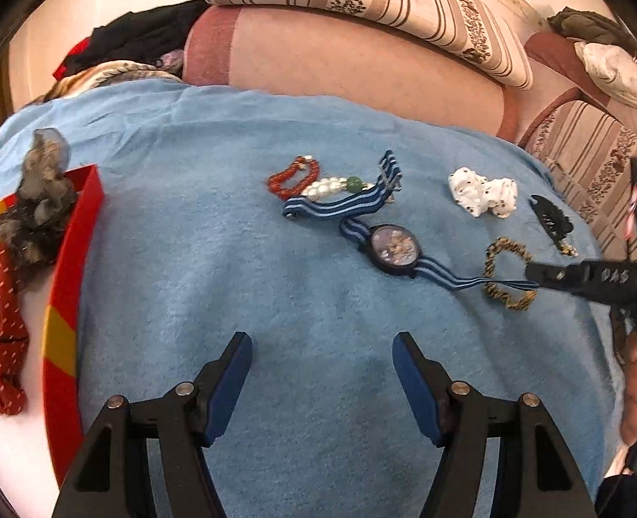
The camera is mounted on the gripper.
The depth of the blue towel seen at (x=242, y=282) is 13.6 centimetres.
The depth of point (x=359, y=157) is 25.2 centimetres.
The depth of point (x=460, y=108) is 43.9 centimetres.
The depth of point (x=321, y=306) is 14.2 centimetres.
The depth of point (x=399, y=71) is 38.7 centimetres.
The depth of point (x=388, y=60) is 37.2 centimetres.
